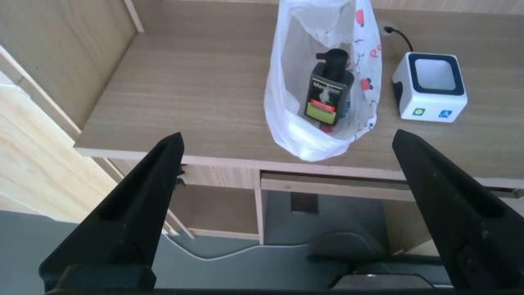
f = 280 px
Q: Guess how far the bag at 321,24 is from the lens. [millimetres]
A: 562
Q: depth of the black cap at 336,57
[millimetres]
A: 383
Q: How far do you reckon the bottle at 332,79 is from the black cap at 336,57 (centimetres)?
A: 3.2
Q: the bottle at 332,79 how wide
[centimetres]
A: 6.0
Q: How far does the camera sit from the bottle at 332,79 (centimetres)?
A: 40.3
